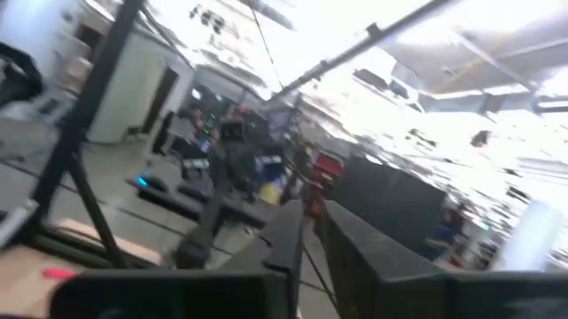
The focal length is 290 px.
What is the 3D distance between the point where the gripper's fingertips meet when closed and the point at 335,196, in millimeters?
4902

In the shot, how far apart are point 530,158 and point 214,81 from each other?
511.9 cm

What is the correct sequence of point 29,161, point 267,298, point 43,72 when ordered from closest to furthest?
point 267,298 → point 29,161 → point 43,72

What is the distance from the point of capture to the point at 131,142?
5.112 m

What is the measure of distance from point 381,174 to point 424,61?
1681 millimetres

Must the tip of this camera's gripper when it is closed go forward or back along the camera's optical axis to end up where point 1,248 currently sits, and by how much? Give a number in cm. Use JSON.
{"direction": "forward", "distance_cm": 49.4}

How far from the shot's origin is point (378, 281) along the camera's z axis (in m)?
0.061

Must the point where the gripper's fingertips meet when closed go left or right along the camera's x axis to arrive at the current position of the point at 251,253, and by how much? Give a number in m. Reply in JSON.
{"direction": "left", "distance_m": 0.018}

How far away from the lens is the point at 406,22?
2.201m

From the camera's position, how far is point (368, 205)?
14.165 ft

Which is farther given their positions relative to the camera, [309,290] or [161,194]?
[309,290]

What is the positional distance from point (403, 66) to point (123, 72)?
412.2 centimetres

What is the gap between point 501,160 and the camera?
14.783 ft

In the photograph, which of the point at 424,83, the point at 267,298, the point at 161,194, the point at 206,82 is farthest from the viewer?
the point at 206,82

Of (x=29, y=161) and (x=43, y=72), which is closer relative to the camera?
(x=29, y=161)

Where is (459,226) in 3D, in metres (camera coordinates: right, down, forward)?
(2.623, 0.973, 4.307)

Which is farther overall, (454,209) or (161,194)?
(454,209)

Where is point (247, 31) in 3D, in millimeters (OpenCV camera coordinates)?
(-577, -1984, 4359)

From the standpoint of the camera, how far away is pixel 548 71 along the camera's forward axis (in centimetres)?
320.1

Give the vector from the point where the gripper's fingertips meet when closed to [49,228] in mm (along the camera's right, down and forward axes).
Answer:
(-597, 146, 599)

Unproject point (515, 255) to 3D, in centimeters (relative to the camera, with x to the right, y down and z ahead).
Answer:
(362.7, 147.9, 449.4)

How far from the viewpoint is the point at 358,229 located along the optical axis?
79mm

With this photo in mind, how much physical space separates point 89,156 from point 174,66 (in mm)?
1979

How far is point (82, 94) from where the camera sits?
2.045 ft

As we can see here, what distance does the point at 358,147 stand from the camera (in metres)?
4.846

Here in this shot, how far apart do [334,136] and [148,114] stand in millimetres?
3189

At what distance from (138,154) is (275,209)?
13.130 feet
